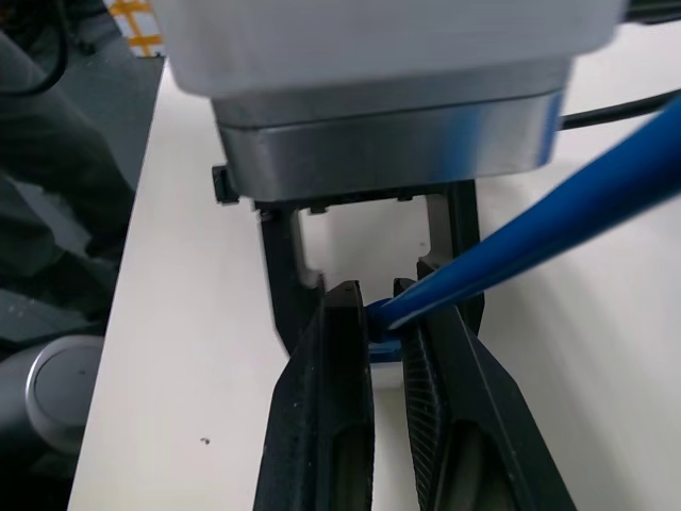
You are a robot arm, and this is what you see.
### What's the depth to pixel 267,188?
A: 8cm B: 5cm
A: 8cm

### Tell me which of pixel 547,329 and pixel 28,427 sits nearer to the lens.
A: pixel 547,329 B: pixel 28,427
A: pixel 547,329

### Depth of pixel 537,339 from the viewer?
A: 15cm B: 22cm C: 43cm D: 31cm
A: 15cm

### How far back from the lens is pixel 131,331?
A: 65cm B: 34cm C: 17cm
C: 17cm

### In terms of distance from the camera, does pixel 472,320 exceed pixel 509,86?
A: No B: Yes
B: Yes

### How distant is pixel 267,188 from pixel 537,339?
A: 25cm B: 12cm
B: 12cm

